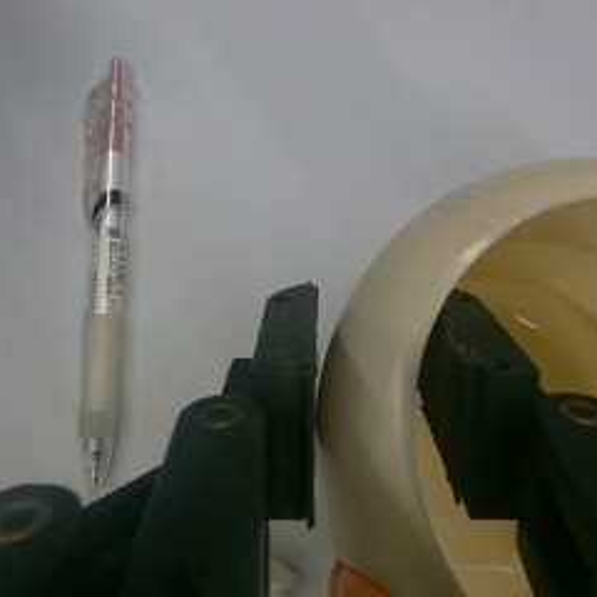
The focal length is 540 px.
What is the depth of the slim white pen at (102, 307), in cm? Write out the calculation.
True size: about 14.5 cm
Edges: (97, 484), (110, 66)
Size in the image = sqrt((110 - 97)^2 + (484 - 66)^2) = 418 px
Depth = focal length * true size / size in the image = 540 * 14.5 / 418 = 18.7 cm
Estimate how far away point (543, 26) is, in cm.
21.5
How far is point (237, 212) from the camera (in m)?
0.192
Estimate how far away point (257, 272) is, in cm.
18.7
